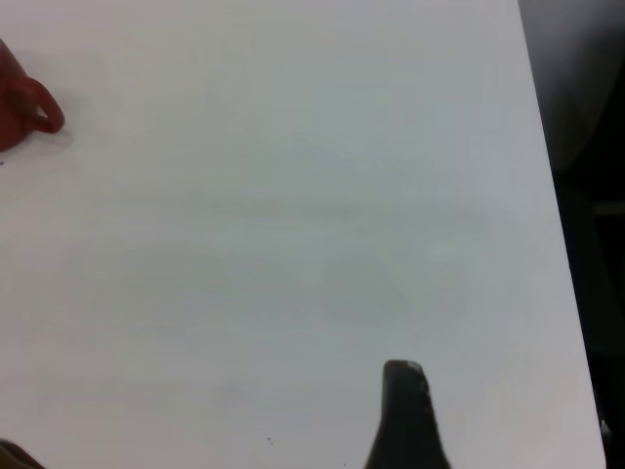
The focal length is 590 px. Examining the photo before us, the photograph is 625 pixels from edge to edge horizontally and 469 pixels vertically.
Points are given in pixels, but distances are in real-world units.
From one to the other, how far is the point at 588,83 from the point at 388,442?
115.2 centimetres

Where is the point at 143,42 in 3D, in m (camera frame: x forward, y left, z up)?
(0.633, 0.173, 0.209)

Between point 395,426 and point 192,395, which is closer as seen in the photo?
point 395,426

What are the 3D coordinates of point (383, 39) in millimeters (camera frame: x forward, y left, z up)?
(653, -83, 219)

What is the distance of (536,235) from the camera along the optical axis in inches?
21.18

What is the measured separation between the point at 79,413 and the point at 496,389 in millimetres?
317

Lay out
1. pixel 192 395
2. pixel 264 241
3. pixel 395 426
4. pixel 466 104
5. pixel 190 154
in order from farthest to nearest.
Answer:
pixel 466 104 > pixel 190 154 > pixel 264 241 > pixel 192 395 > pixel 395 426

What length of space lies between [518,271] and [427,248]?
8.0cm

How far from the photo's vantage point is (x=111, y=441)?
0.434 m

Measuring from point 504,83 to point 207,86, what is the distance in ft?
1.016

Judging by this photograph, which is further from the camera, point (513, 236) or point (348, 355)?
point (513, 236)

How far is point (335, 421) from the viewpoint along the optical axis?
449 millimetres

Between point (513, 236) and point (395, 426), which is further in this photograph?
point (513, 236)

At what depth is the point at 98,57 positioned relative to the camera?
61.9 cm

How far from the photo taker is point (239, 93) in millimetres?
605

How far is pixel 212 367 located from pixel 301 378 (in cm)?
7.0

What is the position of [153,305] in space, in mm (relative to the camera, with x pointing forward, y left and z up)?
(487, 125, -54)

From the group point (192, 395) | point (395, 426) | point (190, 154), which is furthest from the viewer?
point (190, 154)

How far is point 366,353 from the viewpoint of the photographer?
476 millimetres

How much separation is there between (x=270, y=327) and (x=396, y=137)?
234 millimetres

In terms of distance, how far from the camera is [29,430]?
17.11 inches

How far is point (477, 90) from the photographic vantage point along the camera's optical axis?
2.043ft

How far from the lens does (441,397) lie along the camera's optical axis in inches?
18.17
